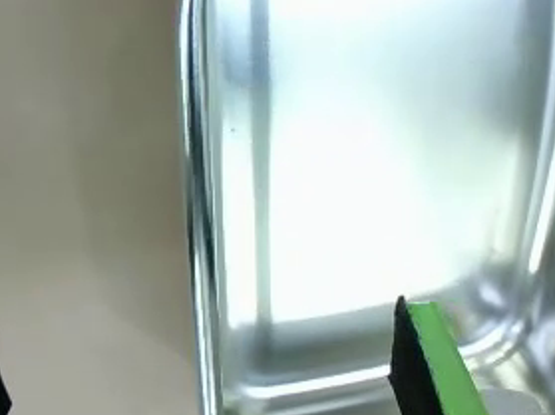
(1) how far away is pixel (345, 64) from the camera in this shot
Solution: The depth is 17.8 cm.
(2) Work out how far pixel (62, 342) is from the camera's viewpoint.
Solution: Roughly 20.3 cm.
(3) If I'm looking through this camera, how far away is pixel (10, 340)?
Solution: Looks like 19.8 cm.
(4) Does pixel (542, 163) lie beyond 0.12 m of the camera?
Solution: Yes
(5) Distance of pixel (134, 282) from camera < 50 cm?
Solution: Yes
